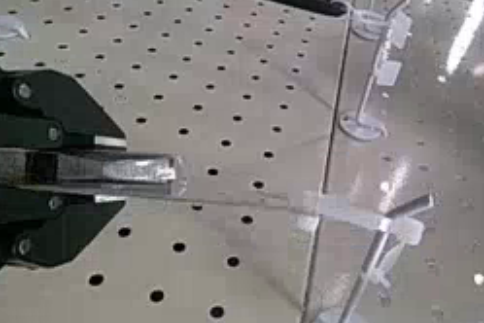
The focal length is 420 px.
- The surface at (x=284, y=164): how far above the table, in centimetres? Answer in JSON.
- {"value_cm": 0.0}
